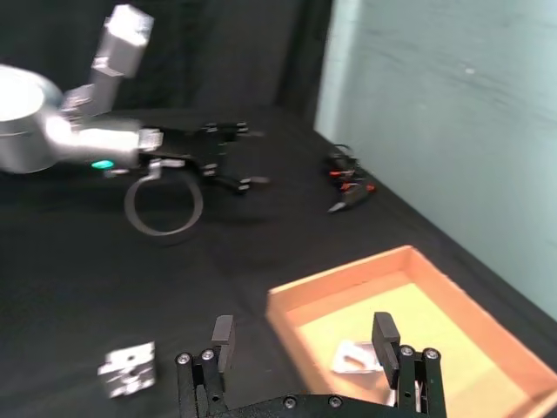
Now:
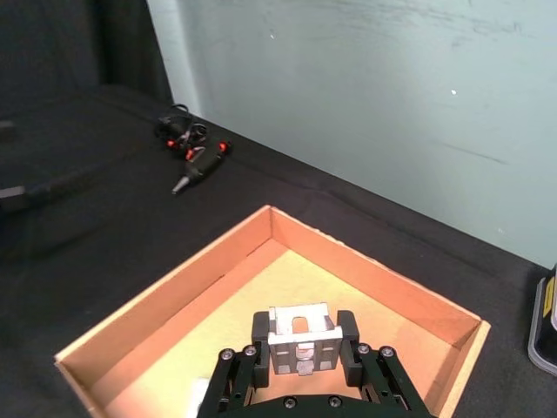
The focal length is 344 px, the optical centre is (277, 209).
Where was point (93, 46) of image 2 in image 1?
[277, 75]
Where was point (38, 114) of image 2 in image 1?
[230, 117]
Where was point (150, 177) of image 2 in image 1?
[311, 193]
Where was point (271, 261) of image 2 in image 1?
[398, 286]
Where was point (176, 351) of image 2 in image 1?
[327, 319]
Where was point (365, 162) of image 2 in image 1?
[472, 236]
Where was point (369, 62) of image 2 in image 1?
[507, 155]
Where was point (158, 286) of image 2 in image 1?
[331, 273]
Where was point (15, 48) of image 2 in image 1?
[227, 65]
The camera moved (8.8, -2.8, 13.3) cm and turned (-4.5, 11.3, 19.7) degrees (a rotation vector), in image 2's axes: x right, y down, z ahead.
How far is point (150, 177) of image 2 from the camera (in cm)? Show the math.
Same point in image 1: (311, 193)
Lens distortion: small
Corrected for the turn = (311, 193) rotated by (4.5, -11.3, -19.7) degrees = (232, 167)
Parallax in x = 232 − 150 = 82 px
Pixels from centre = 232 − 277 = -45 px
Depth = (focal length × move right − pixels from centre × move ahead) / parallax = (344 × 8.8 − (-45) × 13.3) / 82 = (3027.2 − (-598.5)) / 82 = 3625.7 / 82 = 44.2 cm
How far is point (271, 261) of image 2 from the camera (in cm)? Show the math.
Same point in image 1: (398, 286)
Lens distortion: small
Corrected for the turn = (398, 286) rotated by (4.5, -11.3, -19.7) degrees = (339, 224)
Parallax in x = 339 − 271 = 68 px
Pixels from centre = 339 − 277 = 62 px
Depth = (focal length × move right − pixels from centre × move ahead) / parallax = (344 × 8.8 − 62 × 13.3) / 68 = (3027.2 − 824.6) / 68 = 2202.6 / 68 = 32.4 cm
